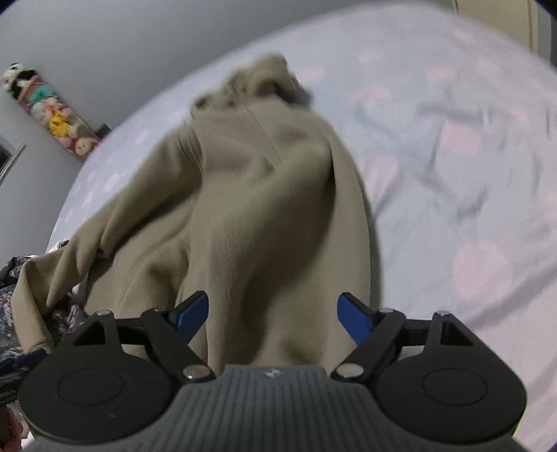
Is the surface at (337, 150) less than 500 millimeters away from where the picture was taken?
yes

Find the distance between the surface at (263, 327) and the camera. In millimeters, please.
Approximately 241 millimeters.

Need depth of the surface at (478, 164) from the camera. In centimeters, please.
23.6 centimeters from the camera.

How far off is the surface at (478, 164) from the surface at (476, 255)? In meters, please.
Around 0.124 meters.

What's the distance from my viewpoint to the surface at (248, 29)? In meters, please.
Roughly 1.169 meters.

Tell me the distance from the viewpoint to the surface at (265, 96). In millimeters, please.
Maybe 373 millimeters.

